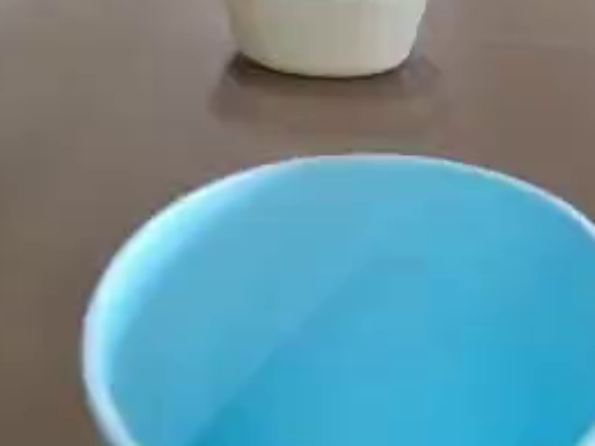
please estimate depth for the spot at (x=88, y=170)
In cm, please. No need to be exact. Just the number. 36
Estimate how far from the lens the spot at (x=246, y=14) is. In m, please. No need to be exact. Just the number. 0.47
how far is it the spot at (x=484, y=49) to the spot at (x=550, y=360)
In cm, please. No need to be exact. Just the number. 44
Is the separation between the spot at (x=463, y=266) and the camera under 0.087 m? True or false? false
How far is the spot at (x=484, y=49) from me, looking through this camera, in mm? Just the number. 540
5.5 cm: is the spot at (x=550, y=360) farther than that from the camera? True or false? true
